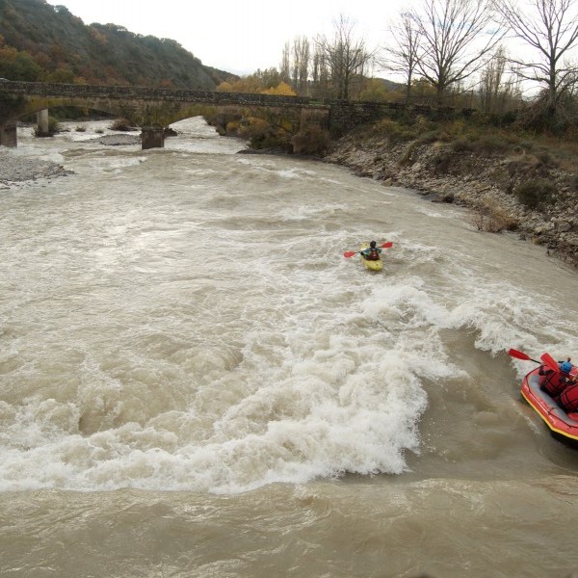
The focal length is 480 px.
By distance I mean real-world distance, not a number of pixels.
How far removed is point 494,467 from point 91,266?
9.46 meters

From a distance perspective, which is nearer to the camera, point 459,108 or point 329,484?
point 329,484

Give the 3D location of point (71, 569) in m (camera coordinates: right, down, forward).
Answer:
(-1.85, 2.39, 4.09)

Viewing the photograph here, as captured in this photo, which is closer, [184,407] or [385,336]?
[184,407]

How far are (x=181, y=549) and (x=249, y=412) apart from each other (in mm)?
2277

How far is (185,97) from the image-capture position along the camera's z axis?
31.5 m

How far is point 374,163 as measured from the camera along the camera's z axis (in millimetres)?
27156

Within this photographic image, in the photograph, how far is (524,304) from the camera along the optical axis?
399 inches

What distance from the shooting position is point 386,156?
27062 millimetres

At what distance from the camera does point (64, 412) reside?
6.24m

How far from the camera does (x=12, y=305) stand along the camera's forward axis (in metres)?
9.12

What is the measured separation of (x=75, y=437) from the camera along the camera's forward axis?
19.2ft

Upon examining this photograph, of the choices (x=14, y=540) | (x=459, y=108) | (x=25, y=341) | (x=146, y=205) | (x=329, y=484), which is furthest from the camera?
(x=459, y=108)

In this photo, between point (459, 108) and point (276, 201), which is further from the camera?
point (459, 108)

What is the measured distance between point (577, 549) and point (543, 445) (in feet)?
6.67

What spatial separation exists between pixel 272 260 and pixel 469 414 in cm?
687

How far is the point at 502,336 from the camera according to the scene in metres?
8.71

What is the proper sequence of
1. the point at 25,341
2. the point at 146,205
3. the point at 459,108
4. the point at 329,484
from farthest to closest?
the point at 459,108, the point at 146,205, the point at 25,341, the point at 329,484

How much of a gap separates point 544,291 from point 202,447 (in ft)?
29.1

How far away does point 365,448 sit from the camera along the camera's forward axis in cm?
595

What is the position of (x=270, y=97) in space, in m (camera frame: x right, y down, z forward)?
(-1.24, -12.67, 31.81)

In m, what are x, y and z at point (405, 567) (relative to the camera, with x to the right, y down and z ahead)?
(1.01, 2.43, 4.19)

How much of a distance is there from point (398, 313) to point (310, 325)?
1.92 meters
